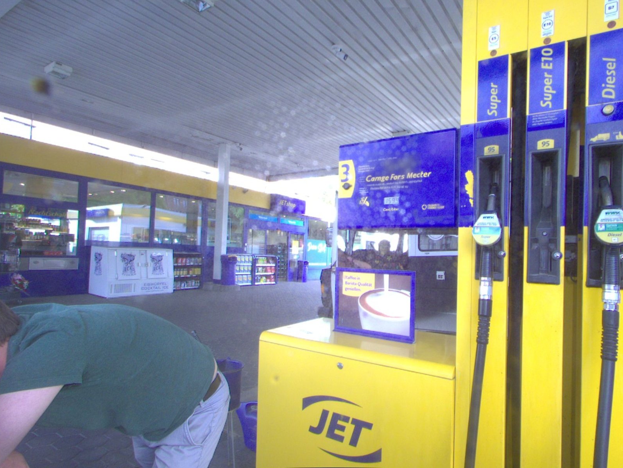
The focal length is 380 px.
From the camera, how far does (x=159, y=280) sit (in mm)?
10722

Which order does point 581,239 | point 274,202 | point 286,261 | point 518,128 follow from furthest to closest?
1. point 286,261
2. point 274,202
3. point 518,128
4. point 581,239

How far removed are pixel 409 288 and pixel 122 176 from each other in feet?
28.6

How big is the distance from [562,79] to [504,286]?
13.8 feet

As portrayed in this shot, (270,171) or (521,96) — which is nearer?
(521,96)

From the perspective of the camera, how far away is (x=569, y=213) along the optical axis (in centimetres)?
110

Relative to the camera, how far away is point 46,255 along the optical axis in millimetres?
9399

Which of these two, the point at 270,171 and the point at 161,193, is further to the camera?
the point at 270,171

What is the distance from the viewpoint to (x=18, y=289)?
8058 mm

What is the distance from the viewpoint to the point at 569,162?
110 centimetres

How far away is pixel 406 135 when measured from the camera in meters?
1.32

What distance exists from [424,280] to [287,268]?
11618mm

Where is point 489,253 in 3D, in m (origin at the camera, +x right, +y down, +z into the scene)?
(0.58, 0.06, 1.21)

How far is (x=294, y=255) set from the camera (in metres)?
17.4

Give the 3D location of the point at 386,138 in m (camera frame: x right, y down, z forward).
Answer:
(0.27, -0.33, 1.36)

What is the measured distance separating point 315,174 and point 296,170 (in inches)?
32.1

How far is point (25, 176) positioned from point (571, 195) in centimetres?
1226

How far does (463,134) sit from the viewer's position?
3.84 ft

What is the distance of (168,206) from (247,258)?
14.4ft

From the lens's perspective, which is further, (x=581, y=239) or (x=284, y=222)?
(x=284, y=222)

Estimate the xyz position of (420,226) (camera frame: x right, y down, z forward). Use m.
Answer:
(0.43, -0.03, 1.48)

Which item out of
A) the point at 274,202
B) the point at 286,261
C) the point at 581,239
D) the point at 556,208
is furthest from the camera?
the point at 286,261

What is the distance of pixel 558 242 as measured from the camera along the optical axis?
1212mm
